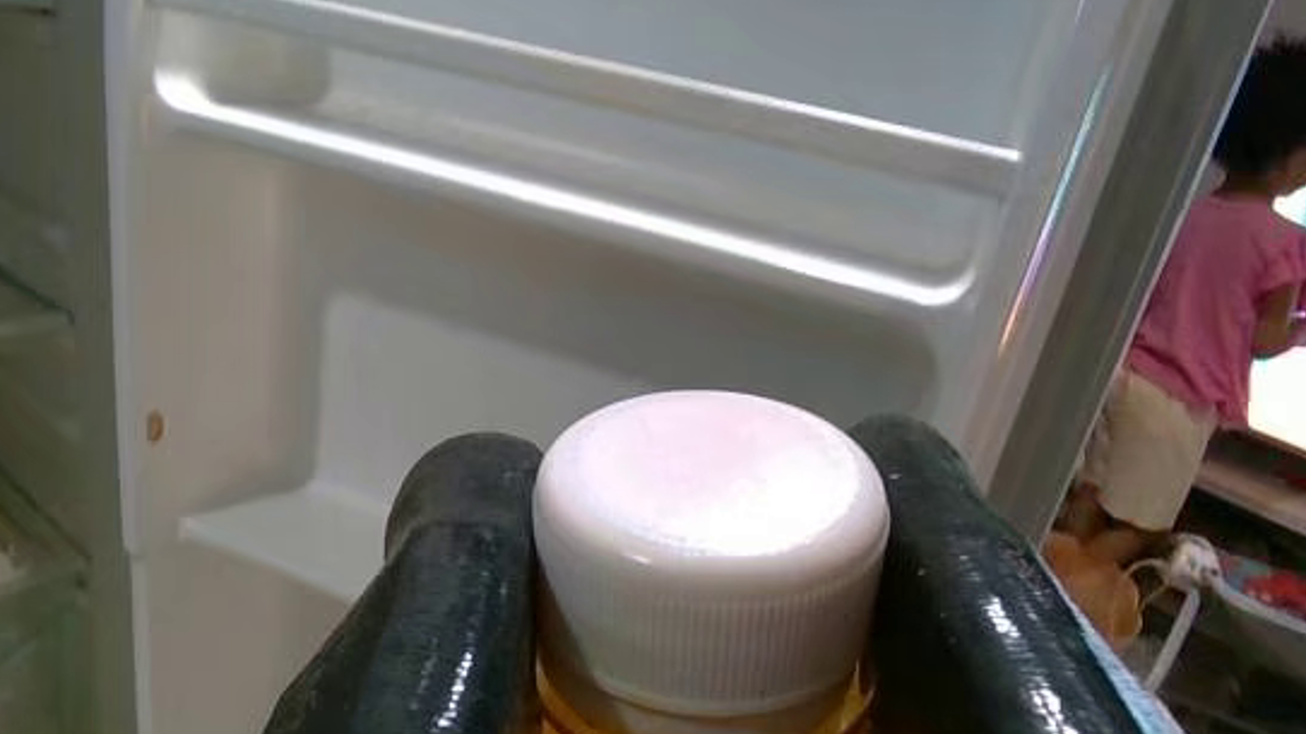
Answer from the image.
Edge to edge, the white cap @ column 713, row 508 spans 2.6 cm.
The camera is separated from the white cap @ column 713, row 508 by 7.3 cm.
